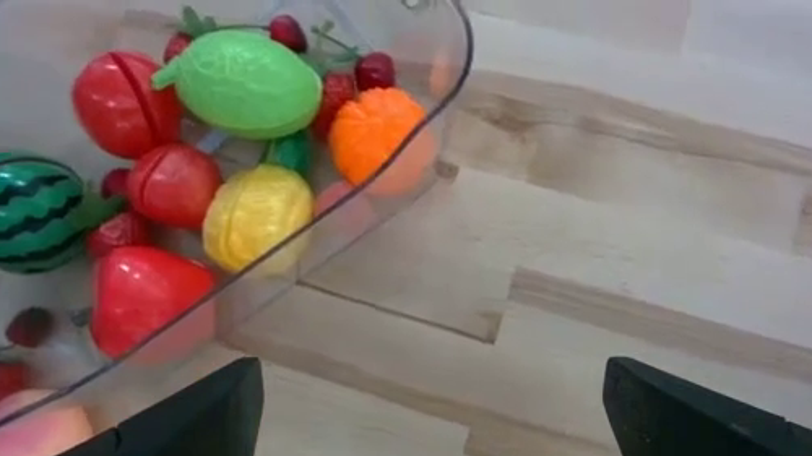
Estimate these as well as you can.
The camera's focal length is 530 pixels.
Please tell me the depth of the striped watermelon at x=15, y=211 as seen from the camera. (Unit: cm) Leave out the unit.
24.8

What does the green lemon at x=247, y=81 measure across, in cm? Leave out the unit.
6.5

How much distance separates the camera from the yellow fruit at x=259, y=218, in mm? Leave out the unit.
247

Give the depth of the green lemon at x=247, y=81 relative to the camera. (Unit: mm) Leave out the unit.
239

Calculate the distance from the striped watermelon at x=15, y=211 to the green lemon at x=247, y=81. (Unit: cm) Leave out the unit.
12.7

